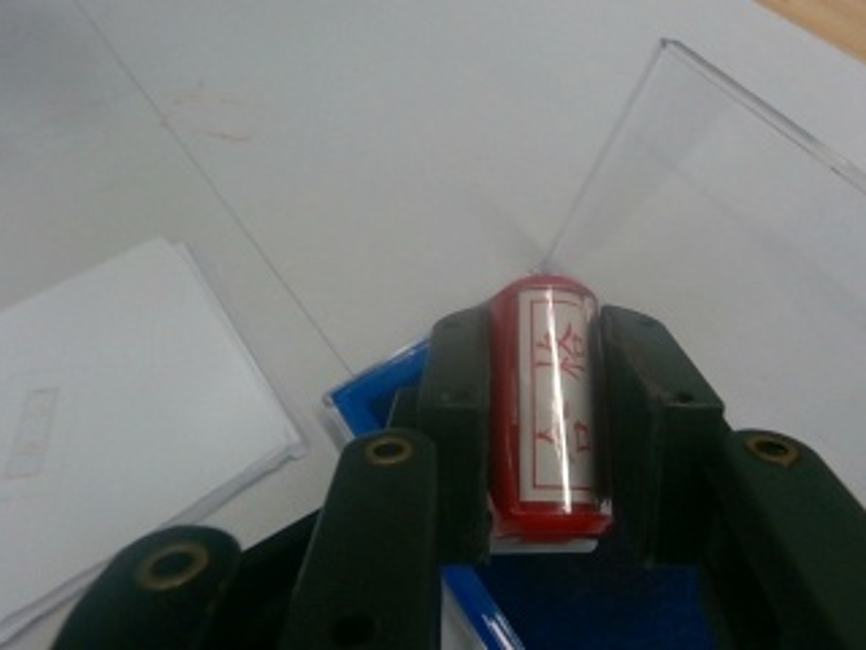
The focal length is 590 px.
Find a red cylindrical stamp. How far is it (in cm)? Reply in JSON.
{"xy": [550, 507], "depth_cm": 8.9}
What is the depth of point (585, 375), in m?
0.099
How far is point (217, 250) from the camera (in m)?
0.226
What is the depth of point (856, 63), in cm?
29.9
